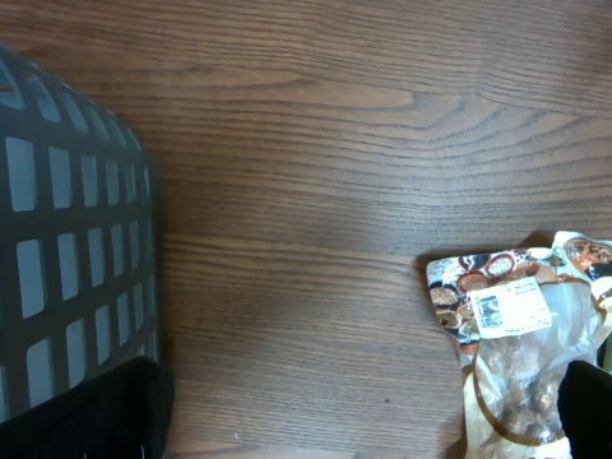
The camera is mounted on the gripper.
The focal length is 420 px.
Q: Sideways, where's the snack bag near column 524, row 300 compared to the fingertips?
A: Right: 11.2 centimeters
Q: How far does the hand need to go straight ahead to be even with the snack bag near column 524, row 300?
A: 16.6 centimeters
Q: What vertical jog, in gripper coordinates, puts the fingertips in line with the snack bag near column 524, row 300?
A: Down: 9.7 centimeters
